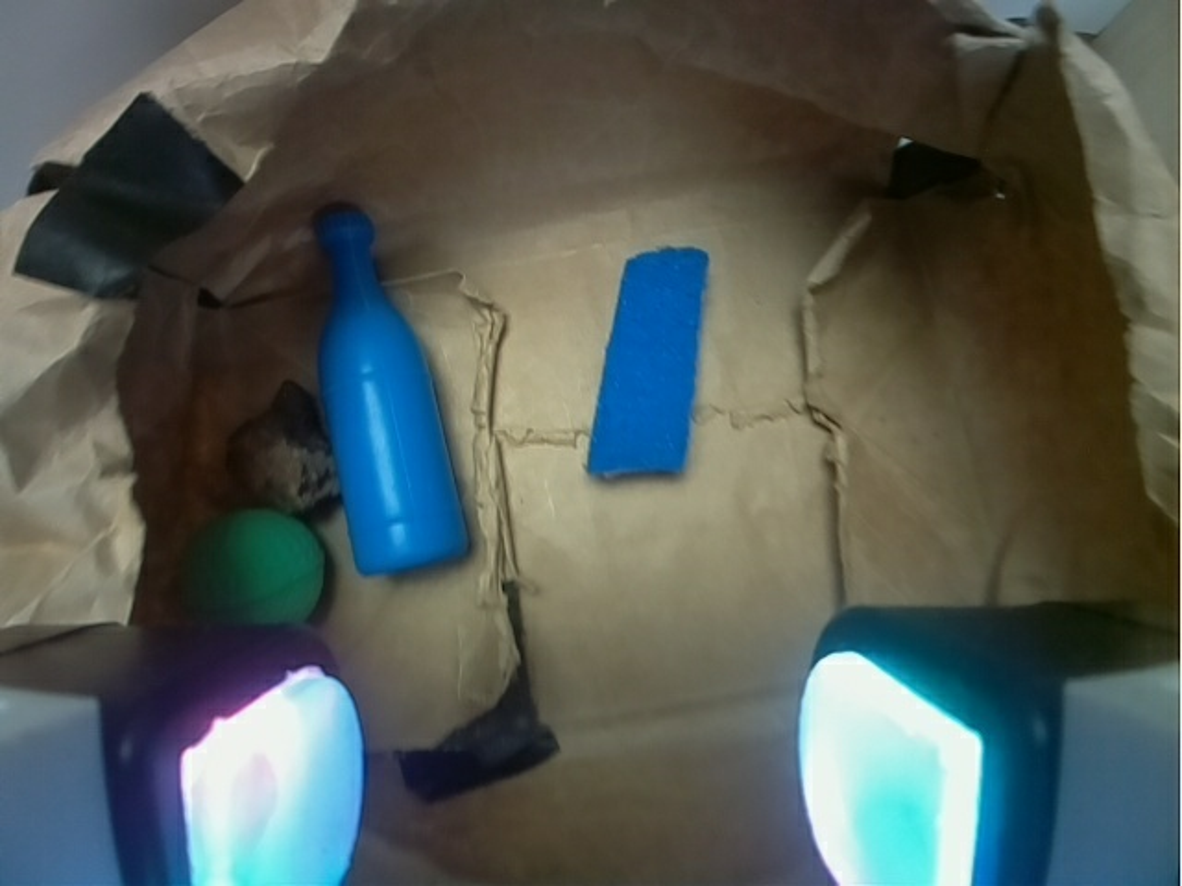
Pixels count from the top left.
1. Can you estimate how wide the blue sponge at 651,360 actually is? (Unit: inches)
1.1 inches
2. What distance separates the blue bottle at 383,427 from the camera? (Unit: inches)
6.6 inches.
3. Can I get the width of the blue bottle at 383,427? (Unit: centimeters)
Just about 3.2 centimeters.
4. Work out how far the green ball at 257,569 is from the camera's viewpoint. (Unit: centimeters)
Somewhere near 16.6 centimeters.
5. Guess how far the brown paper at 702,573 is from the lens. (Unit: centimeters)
The brown paper at 702,573 sits about 18.9 centimeters away.
